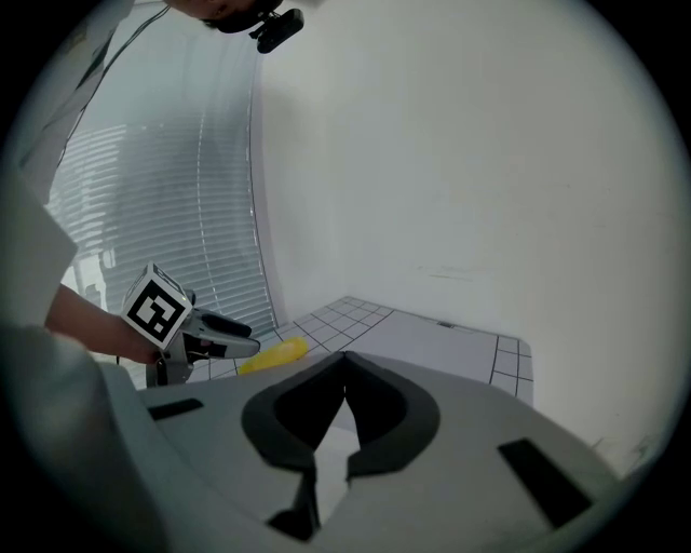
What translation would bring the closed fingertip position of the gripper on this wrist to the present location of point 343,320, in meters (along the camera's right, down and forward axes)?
(0.001, 0.087, 0.375)

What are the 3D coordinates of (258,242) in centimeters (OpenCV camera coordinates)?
(-25.0, -9.0, 42.9)

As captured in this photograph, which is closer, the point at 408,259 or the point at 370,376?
the point at 370,376

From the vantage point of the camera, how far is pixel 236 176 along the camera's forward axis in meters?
0.377

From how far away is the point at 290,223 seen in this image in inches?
19.18

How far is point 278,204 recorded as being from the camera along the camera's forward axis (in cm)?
45.2

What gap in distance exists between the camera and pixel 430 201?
1.144ft

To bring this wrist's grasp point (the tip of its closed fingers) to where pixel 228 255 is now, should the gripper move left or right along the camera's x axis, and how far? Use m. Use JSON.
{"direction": "left", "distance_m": 0.320}

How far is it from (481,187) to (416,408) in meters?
0.402

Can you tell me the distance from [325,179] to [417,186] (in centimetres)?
34.5

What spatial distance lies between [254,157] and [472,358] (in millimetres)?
738

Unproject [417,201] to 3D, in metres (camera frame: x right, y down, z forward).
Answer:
(0.180, -0.183, 0.372)

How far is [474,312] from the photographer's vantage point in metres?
0.324

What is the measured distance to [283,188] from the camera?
45.7 cm

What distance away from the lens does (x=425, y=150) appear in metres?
0.314

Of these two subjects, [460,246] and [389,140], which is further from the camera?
[389,140]

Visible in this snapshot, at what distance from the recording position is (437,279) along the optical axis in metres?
0.382

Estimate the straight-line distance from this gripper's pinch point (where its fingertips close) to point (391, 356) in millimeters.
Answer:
255

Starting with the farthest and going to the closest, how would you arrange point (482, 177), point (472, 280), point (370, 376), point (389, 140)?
point (389, 140) → point (472, 280) → point (482, 177) → point (370, 376)

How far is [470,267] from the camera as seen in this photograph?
317 millimetres

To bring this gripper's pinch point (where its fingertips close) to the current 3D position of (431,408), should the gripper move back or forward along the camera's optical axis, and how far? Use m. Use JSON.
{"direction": "back", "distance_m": 0.059}

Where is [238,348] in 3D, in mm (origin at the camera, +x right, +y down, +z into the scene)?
(-152, 105, 193)

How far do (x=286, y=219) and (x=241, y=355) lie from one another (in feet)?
1.319

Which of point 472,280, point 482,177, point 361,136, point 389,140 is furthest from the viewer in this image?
point 361,136

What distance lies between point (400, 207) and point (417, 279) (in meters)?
0.200

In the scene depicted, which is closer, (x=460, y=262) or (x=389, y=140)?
(x=460, y=262)

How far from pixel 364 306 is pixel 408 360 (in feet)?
0.900
